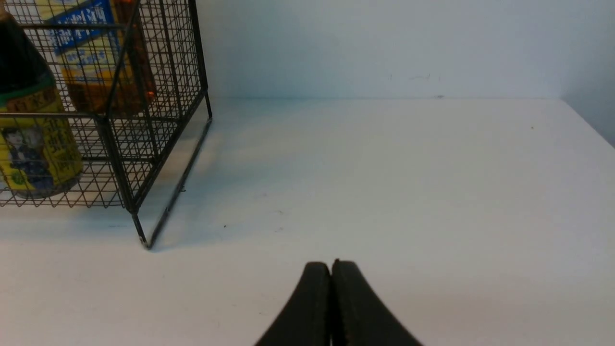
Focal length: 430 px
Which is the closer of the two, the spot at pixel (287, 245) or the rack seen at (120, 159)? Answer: The rack seen at (120, 159).
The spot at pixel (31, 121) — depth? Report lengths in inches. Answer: 12.4 inches from the camera.
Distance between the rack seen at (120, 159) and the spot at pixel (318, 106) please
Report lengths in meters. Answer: Best guess: 0.308 meters.
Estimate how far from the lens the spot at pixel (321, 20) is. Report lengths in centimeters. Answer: The depth is 53.2 centimeters.
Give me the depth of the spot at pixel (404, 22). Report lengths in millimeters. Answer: 531 millimeters.
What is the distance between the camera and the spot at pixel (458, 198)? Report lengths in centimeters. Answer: Its depth is about 40.6 centimeters.
